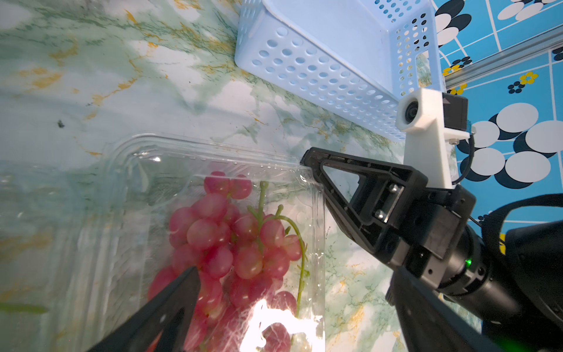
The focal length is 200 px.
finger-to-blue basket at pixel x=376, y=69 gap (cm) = 38.8
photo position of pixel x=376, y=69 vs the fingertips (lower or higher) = higher
